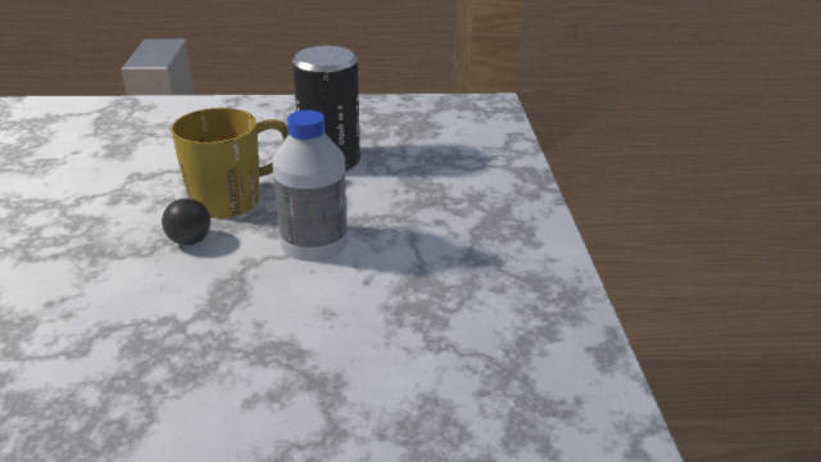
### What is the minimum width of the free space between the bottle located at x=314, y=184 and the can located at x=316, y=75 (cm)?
9 cm

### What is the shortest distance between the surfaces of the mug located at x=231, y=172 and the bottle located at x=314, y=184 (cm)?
5 cm

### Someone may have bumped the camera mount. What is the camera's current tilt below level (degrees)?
34 degrees

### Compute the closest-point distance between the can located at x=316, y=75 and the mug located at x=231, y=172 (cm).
2 cm

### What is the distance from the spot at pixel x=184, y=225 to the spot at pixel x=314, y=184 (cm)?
13 cm

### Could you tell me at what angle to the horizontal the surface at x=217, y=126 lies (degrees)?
88 degrees

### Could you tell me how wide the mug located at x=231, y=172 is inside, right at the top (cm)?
8 cm

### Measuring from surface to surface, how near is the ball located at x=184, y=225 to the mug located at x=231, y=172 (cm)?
2 cm

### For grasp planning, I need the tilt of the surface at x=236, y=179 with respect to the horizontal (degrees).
86 degrees

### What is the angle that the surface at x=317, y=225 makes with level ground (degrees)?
90 degrees

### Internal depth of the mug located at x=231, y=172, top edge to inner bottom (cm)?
8 cm

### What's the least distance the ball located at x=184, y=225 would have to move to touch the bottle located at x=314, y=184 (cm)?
6 cm

